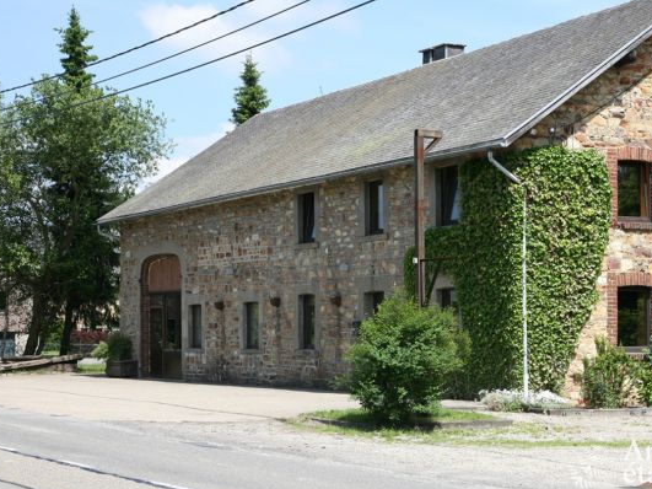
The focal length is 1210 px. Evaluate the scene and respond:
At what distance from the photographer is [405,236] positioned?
26.1 metres

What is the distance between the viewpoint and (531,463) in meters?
14.3

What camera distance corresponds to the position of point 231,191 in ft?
104

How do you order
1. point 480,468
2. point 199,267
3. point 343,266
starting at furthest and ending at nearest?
point 199,267
point 343,266
point 480,468

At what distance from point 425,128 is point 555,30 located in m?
4.73

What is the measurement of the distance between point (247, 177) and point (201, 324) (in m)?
4.86

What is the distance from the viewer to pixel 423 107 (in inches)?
1145

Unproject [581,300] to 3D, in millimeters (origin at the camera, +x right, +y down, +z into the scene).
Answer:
(4970, 1087, 23507)

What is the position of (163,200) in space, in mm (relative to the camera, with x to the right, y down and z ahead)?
(-4835, -1300, 36183)

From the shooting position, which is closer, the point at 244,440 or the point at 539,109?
the point at 244,440

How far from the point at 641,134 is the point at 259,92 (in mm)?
39511

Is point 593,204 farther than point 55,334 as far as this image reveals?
No

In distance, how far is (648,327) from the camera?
24.4 metres

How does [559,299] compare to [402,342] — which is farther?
[559,299]

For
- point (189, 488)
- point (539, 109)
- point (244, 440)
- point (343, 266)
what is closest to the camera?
point (189, 488)

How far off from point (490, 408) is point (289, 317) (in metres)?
9.41

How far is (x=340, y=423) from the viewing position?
62.7ft

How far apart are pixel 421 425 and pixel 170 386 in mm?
14482

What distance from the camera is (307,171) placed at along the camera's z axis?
2909 cm

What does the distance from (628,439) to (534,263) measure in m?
6.19

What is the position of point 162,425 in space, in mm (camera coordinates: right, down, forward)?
(-2623, 2910, 19481)

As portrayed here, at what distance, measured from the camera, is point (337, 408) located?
2195cm

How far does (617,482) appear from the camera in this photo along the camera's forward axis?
12543 millimetres
